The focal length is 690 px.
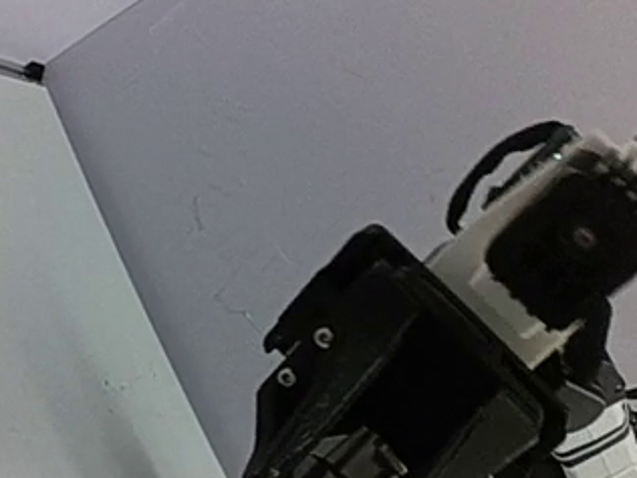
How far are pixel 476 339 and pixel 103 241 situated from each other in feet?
2.34

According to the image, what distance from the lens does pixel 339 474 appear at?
18.8 cm

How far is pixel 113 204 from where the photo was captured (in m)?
0.90

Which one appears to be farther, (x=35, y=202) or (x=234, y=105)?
(x=234, y=105)

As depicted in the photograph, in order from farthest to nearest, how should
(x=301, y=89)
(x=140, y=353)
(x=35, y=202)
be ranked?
(x=301, y=89), (x=140, y=353), (x=35, y=202)

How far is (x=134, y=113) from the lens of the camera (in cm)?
89.2

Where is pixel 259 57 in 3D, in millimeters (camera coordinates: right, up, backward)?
(-74, 233, -858)

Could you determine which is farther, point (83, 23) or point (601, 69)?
point (83, 23)

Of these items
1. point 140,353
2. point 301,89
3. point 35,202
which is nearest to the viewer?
point 35,202

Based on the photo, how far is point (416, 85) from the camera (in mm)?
819

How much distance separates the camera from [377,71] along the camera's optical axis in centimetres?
82.9

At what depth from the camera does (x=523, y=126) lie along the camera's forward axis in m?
0.79

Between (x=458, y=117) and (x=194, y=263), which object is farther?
(x=194, y=263)

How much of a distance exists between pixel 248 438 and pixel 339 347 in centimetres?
71.2

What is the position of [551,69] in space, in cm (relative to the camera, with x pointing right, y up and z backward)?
(28.3, 20.4, -78.4)

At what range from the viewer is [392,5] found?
823mm

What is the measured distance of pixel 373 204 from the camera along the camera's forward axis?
0.83 meters

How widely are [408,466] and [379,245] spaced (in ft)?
0.25

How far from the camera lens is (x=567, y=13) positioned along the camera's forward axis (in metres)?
0.78

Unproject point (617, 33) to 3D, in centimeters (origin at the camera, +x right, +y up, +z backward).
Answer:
(36.8, 25.0, -76.3)

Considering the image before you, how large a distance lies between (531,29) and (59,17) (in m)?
0.60

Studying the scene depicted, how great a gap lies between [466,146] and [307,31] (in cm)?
24.6

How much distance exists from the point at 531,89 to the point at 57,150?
1.951 ft
